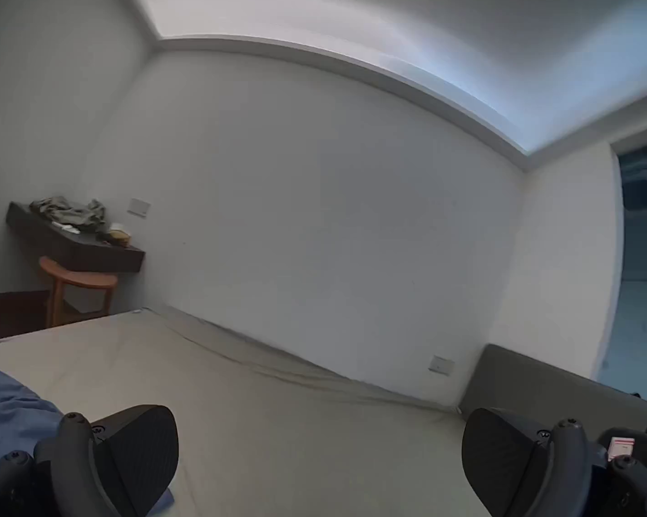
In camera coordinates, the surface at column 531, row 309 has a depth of 1.25 m.
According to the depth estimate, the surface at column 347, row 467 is 0.60 m from the camera.
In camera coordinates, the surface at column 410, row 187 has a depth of 1.50 m.
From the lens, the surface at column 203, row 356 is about 0.85 m away.
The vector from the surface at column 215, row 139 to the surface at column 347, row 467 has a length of 1.79 m.
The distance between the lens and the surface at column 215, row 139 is 1.44 m.
